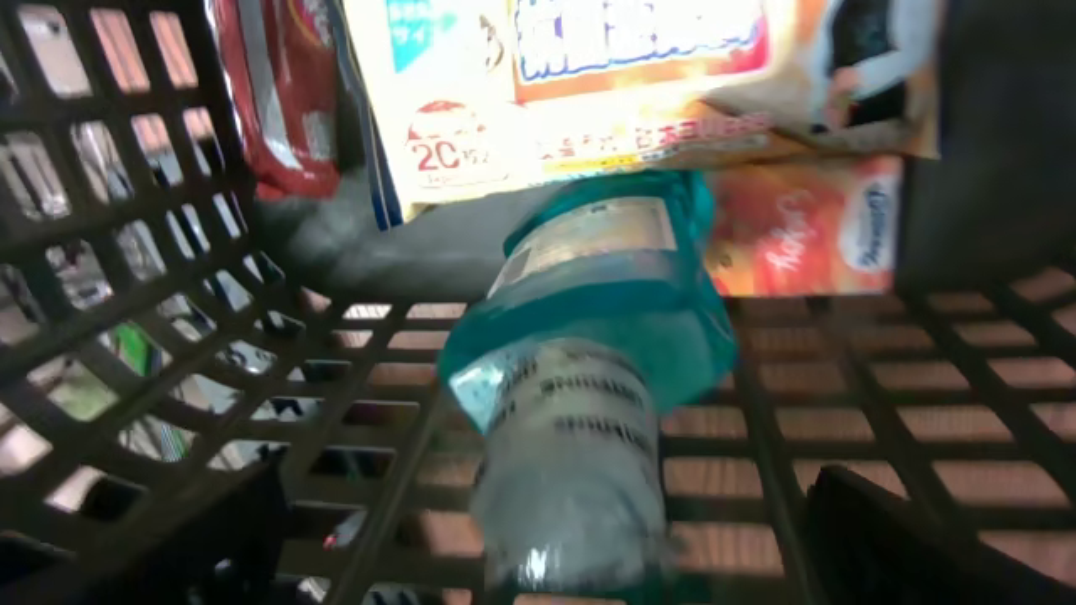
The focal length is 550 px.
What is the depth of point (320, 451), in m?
0.18
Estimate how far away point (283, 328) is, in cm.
23.9
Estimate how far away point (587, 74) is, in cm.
18.7
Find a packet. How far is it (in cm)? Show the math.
Location: (535, 91)
Endpoints: (372, 102), (935, 102)
Apparent size = 935 − 372 = 563 px
Real size ≈ 19.8 cm
Distance from the camera = focal length × real size / apparent size = 550 × 19.8 / 563 = 19.3 cm
